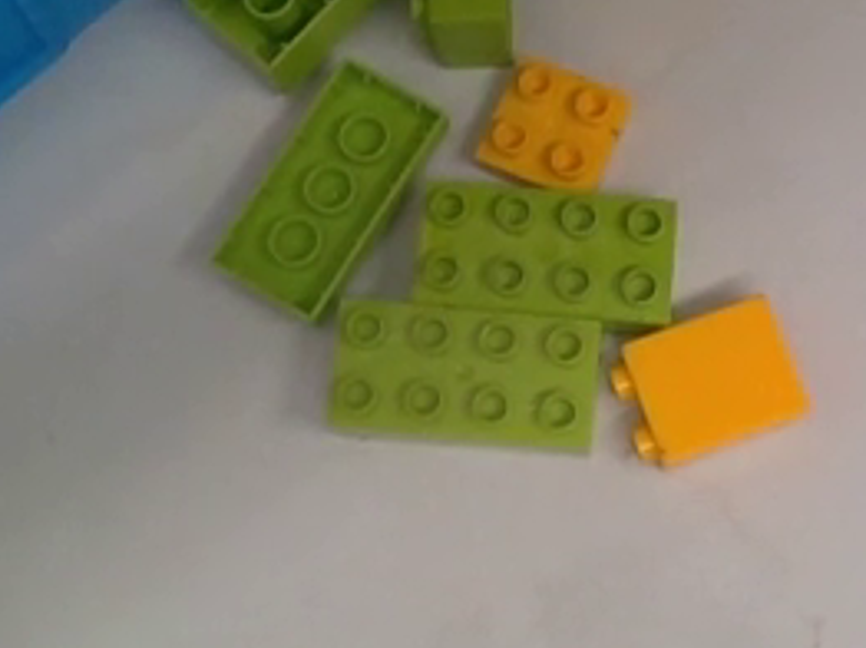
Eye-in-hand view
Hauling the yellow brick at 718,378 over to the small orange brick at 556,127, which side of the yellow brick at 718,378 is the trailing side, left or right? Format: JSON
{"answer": "right"}

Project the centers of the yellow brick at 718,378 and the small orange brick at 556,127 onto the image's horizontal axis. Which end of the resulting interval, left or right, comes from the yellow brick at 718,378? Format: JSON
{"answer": "right"}

